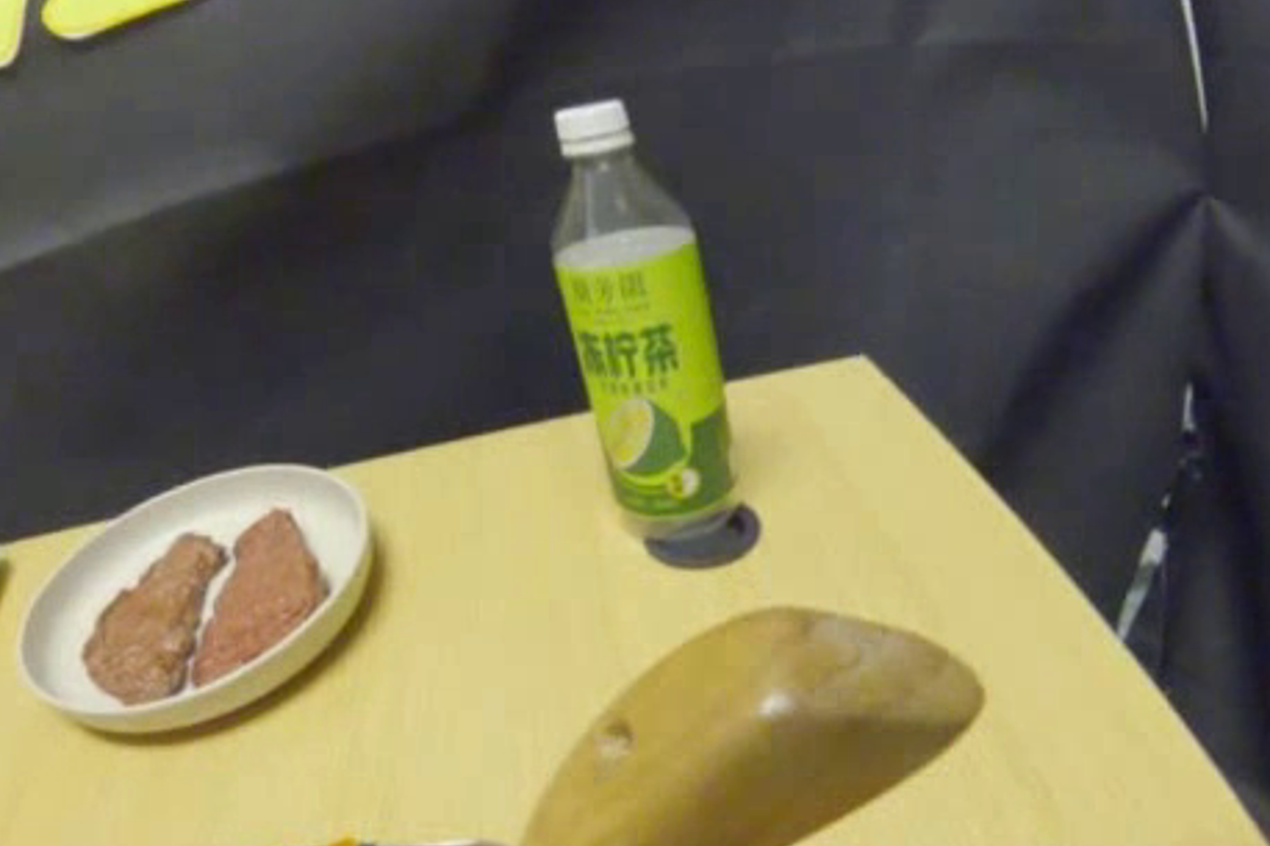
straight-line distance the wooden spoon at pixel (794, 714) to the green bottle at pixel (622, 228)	29 cm.
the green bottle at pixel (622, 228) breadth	6 cm.
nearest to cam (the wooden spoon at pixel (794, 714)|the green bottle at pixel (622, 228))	The wooden spoon.
